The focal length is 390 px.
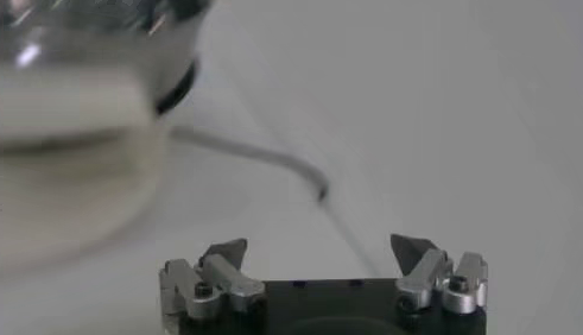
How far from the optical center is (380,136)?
17.78 inches

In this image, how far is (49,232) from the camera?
36.4 cm

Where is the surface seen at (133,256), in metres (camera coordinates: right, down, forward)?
(-0.150, 0.084, 0.380)

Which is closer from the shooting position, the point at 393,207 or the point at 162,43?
the point at 162,43

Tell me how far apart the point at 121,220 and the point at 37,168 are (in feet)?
0.54

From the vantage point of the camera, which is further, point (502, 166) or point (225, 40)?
point (225, 40)

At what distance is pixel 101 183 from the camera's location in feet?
0.94

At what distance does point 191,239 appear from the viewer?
0.42 m

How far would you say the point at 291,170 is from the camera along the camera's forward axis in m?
0.56

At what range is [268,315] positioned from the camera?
0.14m

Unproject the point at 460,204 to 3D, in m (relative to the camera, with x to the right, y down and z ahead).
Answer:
(0.172, 0.038, 0.390)

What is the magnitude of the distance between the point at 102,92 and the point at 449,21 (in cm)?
30.8

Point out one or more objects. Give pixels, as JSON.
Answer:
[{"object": "thin cable", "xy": [273, 160]}]

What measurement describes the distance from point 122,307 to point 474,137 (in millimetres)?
353

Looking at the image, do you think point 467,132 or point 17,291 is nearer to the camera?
point 17,291

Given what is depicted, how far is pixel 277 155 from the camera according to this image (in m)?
0.57

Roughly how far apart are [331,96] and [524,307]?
12.30 inches

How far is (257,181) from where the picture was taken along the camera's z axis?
0.52 m
